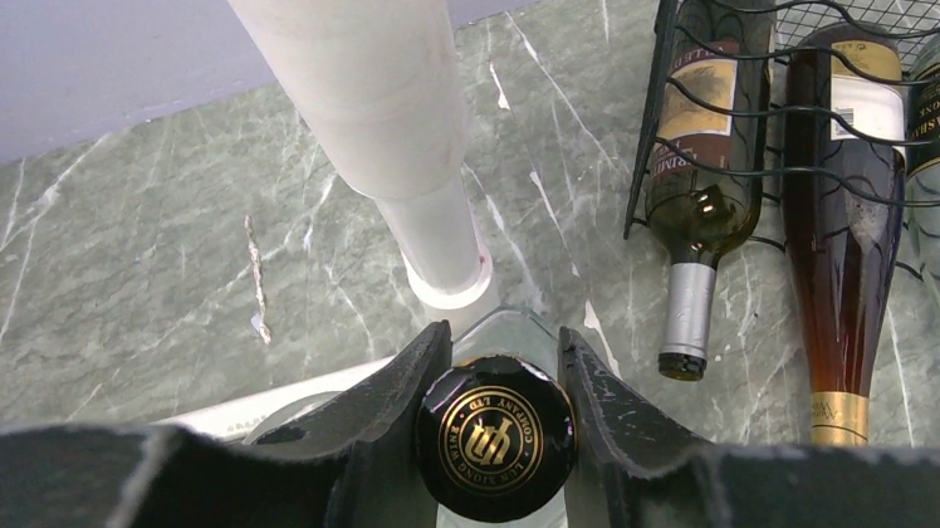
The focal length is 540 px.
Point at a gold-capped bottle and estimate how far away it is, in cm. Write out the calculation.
Location: (494, 425)
Endpoints: (495, 356), (495, 522)
Span in the image = 522 − 356 = 166 px
Real span ≈ 3.0 cm
Distance = focal length × real span ÷ span in the image = 540 × 3.0 ÷ 166 = 9.8 cm
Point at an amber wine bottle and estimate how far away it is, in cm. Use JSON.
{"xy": [841, 228], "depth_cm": 33.2}
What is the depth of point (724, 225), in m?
0.34
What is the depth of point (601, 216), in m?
0.41
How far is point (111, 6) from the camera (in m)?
0.36
